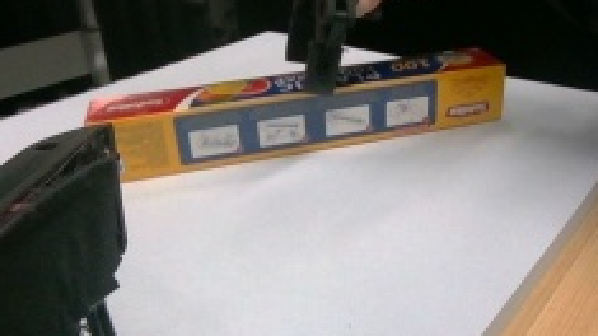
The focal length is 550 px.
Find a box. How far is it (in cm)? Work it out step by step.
Location: (204, 126)
Edge pixels: (293, 74), (303, 150)
Size in pixels = √((303 - 293)² + (150 - 74)²) = 77 px
Actual size ≈ 6.2 cm
Distance from the camera = focal length · actual size / size in pixels = 550 · 6.2 / 77 = 44.3 cm
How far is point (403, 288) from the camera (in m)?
0.302
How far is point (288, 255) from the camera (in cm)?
33.3
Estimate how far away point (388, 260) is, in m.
0.323
